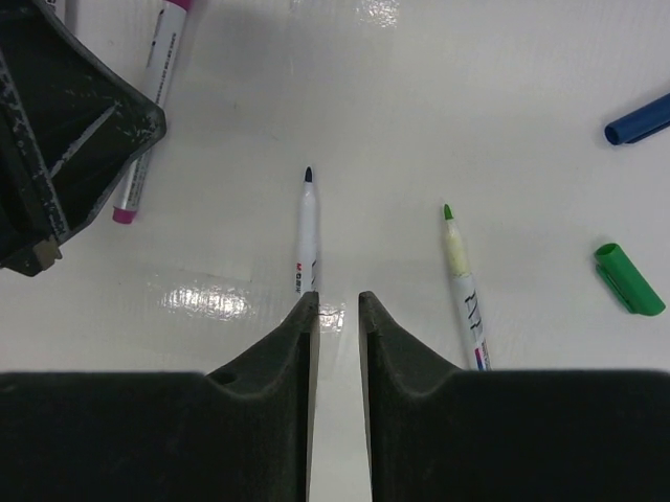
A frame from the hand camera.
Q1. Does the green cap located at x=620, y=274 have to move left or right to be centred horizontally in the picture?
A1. left

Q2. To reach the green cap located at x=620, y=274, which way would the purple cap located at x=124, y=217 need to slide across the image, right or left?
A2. right

